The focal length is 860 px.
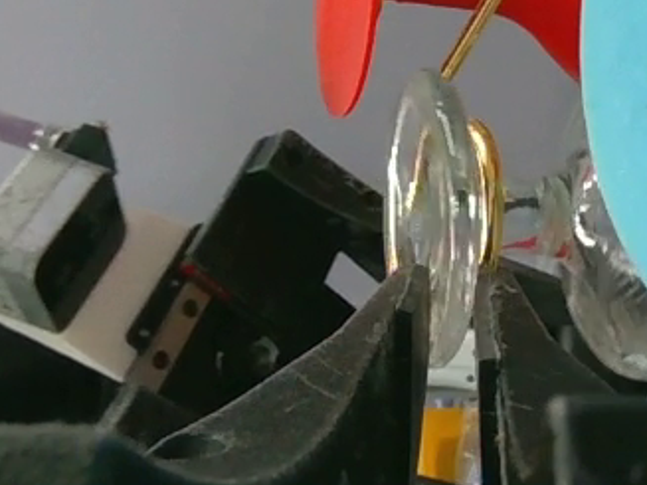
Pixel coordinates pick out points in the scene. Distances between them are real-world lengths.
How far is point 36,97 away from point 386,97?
28.4 centimetres

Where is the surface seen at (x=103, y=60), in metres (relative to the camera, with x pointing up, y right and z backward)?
(0.147, -0.171, -0.720)

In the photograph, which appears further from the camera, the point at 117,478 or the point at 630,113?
the point at 630,113

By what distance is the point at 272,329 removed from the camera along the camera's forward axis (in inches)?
12.32

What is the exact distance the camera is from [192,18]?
70.6 cm

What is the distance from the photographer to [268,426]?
0.08m

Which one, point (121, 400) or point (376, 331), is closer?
point (376, 331)

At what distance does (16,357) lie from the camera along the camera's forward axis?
33.3 centimetres

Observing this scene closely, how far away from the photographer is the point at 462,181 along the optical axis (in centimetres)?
15.6

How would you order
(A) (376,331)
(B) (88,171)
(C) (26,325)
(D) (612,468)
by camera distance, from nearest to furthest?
(D) (612,468) → (A) (376,331) → (B) (88,171) → (C) (26,325)

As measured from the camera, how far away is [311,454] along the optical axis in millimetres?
71

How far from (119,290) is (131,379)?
0.095ft

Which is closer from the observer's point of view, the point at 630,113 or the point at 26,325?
the point at 630,113

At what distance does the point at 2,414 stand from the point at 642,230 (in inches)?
11.37

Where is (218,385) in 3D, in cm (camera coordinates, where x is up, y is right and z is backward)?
(-4.8, -3.4, -31.1)

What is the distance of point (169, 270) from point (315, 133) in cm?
48.0

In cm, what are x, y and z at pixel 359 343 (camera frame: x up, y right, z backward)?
(-1.2, 0.5, -10.7)

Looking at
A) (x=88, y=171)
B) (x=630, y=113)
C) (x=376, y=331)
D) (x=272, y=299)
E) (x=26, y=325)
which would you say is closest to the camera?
(x=630, y=113)

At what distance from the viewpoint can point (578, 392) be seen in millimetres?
87

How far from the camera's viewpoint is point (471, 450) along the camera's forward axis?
3.213 ft

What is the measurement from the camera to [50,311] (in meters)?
0.28

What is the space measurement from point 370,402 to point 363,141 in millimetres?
700

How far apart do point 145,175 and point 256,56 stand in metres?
0.15
